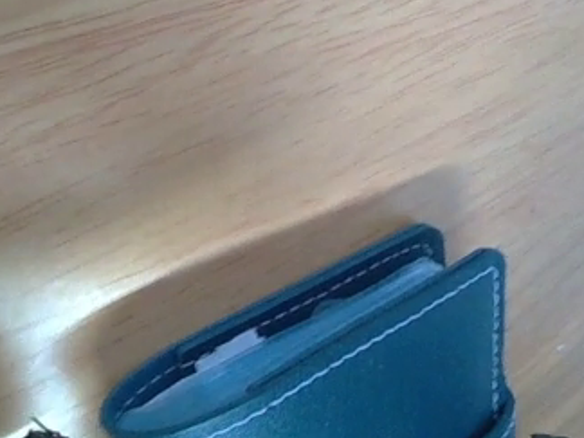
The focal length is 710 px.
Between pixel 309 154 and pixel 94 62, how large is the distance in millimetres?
39

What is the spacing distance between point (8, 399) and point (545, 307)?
0.127m

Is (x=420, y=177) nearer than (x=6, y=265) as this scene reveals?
No

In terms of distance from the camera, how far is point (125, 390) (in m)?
0.108

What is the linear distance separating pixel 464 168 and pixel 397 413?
50 mm

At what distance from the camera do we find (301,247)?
0.406ft

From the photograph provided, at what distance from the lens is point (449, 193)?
141 millimetres

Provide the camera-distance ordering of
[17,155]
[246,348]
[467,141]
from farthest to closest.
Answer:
[467,141]
[246,348]
[17,155]

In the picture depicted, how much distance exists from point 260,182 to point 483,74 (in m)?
0.053

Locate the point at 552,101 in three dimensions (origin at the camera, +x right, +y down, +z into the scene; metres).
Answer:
(0.056, -0.025, 0.151)

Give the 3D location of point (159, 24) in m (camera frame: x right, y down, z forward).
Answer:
(-0.018, -0.027, 0.097)

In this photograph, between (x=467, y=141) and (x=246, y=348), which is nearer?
(x=246, y=348)

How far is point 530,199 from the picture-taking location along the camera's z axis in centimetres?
15.8

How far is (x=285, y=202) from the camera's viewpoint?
0.118 meters

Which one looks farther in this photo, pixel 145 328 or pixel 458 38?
pixel 458 38

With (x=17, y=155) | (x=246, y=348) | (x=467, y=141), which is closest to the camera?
(x=17, y=155)

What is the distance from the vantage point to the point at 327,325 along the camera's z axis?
11.8cm

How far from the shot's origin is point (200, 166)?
0.107m

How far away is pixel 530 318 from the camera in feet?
0.563

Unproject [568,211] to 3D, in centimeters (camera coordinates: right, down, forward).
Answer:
(6.6, -0.2, 16.8)

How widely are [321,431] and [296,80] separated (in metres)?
0.056

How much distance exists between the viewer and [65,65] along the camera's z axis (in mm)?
91
